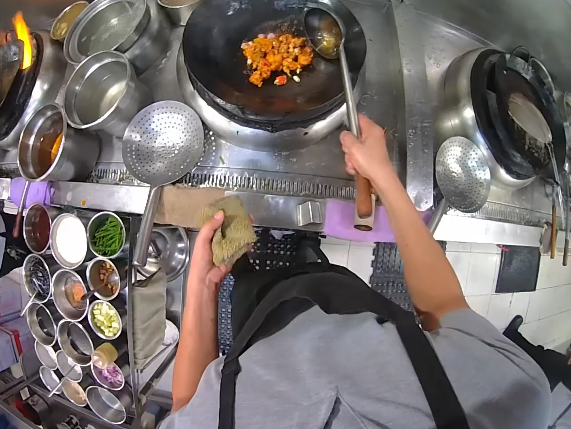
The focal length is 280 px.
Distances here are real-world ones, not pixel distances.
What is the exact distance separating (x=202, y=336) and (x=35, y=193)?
72.0 centimetres

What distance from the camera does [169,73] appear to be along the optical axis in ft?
2.268

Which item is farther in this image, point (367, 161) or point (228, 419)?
point (367, 161)

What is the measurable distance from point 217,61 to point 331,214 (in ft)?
1.506

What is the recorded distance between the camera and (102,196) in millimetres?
662

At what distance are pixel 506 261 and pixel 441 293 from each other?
1550mm

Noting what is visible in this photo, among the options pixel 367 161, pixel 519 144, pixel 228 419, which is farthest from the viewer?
pixel 519 144

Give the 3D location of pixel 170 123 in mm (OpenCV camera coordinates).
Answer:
(-319, -255, 695)

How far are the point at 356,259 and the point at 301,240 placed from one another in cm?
30.5

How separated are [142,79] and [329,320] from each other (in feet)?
2.856

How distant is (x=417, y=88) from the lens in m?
0.700

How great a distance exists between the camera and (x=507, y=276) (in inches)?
53.05

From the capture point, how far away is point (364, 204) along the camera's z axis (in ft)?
1.410

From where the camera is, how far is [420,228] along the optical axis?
395mm

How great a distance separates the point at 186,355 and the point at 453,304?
1.472 ft

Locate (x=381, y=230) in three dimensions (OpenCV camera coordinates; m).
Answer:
(0.234, 0.038, 0.646)

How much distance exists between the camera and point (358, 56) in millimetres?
580

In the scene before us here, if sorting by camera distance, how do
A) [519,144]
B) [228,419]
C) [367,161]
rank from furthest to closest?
[519,144] > [367,161] > [228,419]

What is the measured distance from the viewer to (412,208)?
1.319 feet

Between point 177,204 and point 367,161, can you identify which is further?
point 177,204

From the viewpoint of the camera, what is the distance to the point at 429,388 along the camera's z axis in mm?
181

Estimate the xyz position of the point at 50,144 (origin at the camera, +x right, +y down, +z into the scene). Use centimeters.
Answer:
(-73.2, -22.3, 61.1)

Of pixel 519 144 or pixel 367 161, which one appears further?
pixel 519 144
